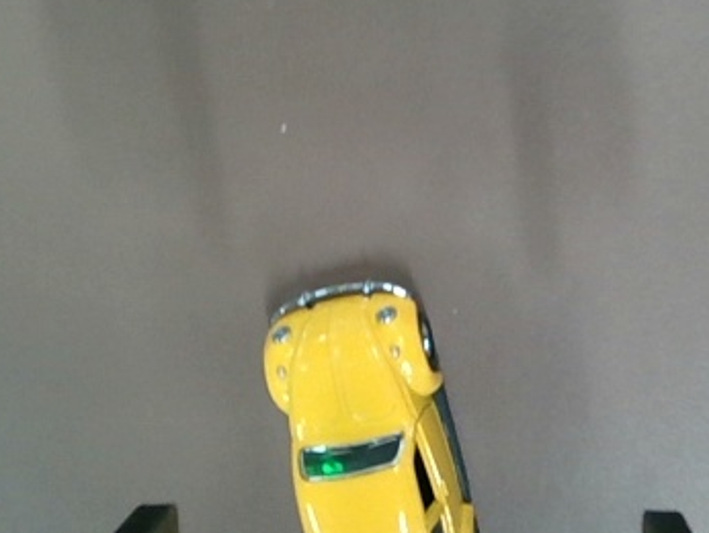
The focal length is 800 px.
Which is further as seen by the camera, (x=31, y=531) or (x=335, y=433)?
(x=31, y=531)

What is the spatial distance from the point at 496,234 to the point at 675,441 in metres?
0.081

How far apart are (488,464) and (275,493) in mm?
69

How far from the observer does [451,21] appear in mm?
210

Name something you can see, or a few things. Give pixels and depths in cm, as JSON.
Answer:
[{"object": "car", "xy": [371, 460], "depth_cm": 21.1}]

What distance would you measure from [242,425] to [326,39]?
12.1cm

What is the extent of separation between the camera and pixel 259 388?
25.2 cm

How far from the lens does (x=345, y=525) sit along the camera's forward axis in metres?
0.215

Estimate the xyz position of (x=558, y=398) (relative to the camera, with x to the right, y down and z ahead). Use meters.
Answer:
(0.060, 0.039, 0.230)

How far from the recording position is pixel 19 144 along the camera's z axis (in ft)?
0.819

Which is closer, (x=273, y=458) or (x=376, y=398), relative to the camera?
(x=376, y=398)

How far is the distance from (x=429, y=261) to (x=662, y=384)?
0.077 meters

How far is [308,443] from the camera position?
0.714ft

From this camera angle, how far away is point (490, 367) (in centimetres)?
23.3

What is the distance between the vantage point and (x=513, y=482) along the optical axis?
0.240m

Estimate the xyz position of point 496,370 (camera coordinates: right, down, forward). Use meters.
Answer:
(0.042, 0.031, 0.233)

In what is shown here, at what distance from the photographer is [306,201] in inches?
9.18

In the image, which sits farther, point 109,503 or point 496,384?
point 109,503
